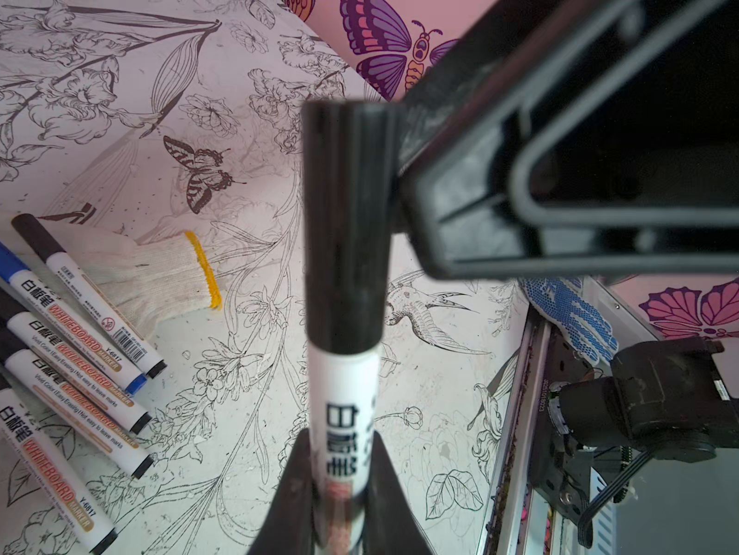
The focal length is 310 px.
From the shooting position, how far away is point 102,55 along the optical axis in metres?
0.300

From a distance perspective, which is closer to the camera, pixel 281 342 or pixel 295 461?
pixel 295 461

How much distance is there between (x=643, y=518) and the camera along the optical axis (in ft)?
1.309

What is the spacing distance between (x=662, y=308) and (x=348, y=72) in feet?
2.170

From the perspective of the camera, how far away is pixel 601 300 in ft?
1.858

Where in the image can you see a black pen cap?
[347, 230]

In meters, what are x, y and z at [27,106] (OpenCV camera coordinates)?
(-0.301, -0.141, 0.242)

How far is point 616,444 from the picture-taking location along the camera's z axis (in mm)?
339

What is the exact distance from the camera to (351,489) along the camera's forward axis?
6.4 centimetres

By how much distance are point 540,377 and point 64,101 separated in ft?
1.911

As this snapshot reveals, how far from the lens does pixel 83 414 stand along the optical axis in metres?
0.176

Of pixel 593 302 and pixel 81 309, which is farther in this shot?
pixel 593 302

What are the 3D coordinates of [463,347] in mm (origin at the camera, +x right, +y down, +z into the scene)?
(107, 77, 378)

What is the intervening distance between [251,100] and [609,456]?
0.576 meters

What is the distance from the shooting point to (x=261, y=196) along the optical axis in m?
0.325

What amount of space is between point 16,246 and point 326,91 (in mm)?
405

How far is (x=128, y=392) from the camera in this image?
19.4cm

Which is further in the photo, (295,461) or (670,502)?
(670,502)
